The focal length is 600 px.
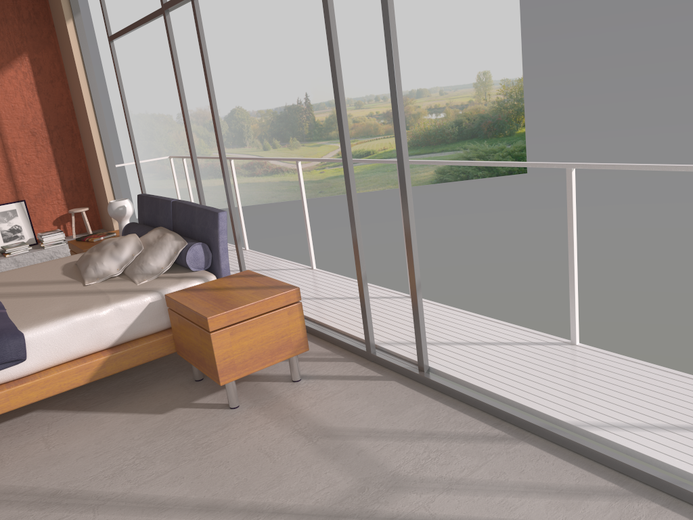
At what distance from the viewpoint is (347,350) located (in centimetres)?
383

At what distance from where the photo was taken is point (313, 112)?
23.4 m

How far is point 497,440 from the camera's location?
2.69 metres

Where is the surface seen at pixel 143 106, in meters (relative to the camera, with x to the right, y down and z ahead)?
(-8.01, -6.06, 23.71)

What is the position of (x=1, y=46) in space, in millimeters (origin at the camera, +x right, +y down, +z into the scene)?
(-3982, -2461, 6917)

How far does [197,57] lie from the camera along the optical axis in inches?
909

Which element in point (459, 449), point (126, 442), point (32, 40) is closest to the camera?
point (459, 449)

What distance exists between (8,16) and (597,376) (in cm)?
731

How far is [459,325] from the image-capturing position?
380 centimetres

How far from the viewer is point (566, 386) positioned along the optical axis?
2.92 m

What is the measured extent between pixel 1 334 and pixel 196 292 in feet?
3.39

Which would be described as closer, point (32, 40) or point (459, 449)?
point (459, 449)

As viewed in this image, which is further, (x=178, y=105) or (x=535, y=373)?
(x=178, y=105)

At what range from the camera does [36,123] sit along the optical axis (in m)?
7.24

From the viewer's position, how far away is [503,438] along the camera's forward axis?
270 cm

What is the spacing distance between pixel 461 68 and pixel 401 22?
2.83m

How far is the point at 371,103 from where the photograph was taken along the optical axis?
23193 millimetres

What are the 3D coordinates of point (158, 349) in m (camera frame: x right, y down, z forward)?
(-1.13, 0.54, 3.61)

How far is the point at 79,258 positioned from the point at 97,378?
1.36 m

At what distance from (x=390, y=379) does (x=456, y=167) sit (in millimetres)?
21166

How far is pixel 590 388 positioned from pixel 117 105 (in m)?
24.2

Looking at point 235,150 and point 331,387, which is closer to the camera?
point 331,387

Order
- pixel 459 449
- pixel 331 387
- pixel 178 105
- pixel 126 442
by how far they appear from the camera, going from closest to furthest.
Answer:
pixel 459 449
pixel 126 442
pixel 331 387
pixel 178 105
